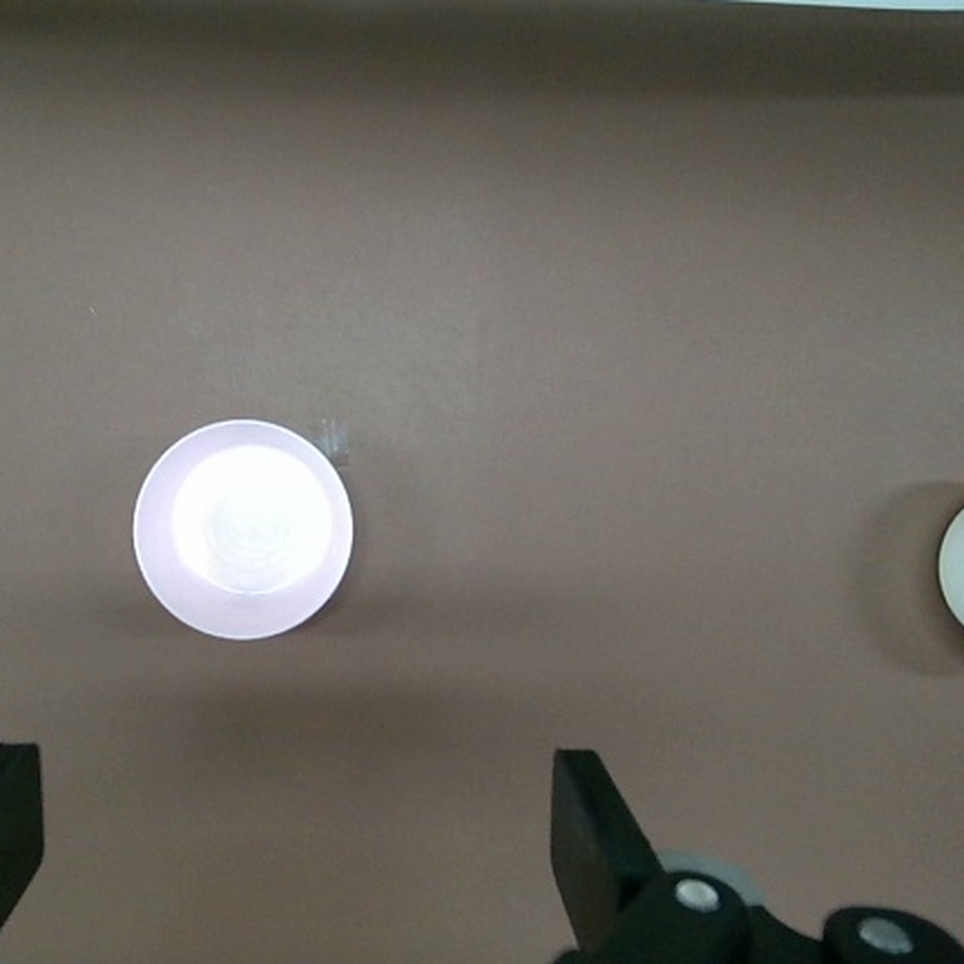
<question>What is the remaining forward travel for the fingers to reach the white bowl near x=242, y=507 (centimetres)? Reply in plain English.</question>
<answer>That'd be 35.2 cm.</answer>
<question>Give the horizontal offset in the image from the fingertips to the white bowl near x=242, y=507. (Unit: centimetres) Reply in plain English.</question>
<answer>Something like 5.8 cm to the left.</answer>
